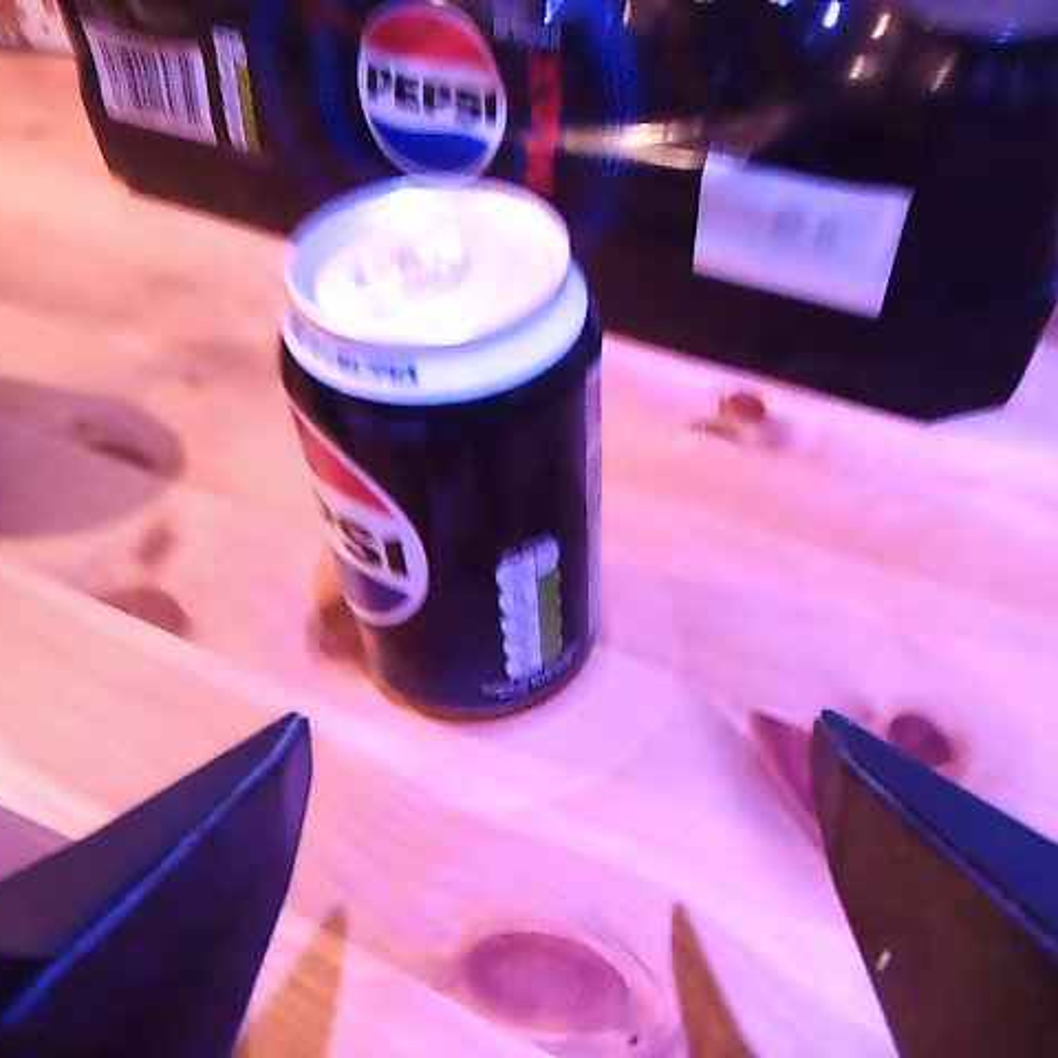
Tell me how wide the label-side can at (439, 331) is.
59mm
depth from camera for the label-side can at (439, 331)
173mm
